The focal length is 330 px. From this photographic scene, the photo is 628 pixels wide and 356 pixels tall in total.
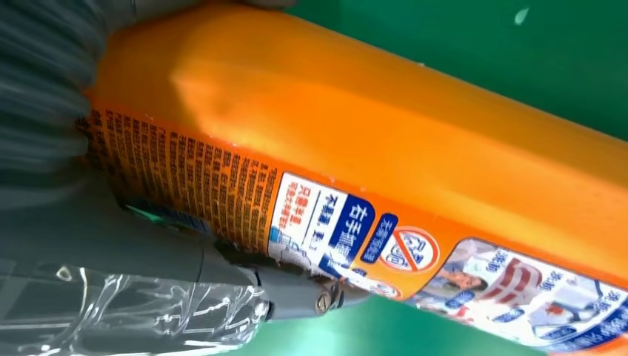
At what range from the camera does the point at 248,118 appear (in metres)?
0.081

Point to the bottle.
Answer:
(384, 141)

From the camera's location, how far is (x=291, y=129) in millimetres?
81
